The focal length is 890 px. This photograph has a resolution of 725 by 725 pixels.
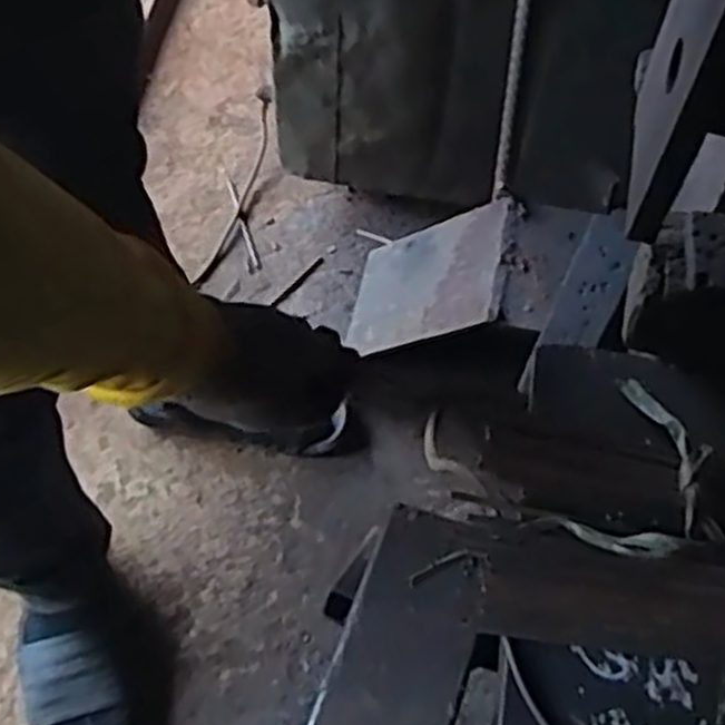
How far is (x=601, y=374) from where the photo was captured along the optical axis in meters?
0.647

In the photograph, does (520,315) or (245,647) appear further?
(245,647)

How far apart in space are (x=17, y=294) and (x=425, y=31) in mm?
680

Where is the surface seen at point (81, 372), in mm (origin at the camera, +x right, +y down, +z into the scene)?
(-127, 4, 420)

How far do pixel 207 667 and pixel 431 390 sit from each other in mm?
380

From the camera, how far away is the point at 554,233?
901 millimetres

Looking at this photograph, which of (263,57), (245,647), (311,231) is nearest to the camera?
(245,647)

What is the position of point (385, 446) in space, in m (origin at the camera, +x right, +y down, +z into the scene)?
(0.030, 0.097, 1.072)

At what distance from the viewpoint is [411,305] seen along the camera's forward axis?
96.1 cm

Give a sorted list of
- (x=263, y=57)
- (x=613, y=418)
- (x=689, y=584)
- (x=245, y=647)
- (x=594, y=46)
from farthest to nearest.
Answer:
1. (x=263, y=57)
2. (x=245, y=647)
3. (x=594, y=46)
4. (x=613, y=418)
5. (x=689, y=584)

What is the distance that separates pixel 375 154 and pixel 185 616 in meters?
0.572

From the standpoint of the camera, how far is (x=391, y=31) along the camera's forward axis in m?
0.933

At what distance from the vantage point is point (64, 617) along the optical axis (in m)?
0.917

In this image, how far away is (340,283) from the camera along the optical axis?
1176 millimetres

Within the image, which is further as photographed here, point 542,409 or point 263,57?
point 263,57

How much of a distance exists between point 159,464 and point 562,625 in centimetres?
61.2

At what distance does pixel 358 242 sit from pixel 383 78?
26.3 cm

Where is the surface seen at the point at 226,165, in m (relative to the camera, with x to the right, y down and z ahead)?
(-0.192, -0.282, 1.267)

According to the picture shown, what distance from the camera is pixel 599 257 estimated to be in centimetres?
85.7

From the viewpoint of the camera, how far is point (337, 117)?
1.060 meters

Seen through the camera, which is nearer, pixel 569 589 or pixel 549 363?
pixel 569 589

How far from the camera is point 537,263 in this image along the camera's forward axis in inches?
34.90

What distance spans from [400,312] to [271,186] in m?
0.371
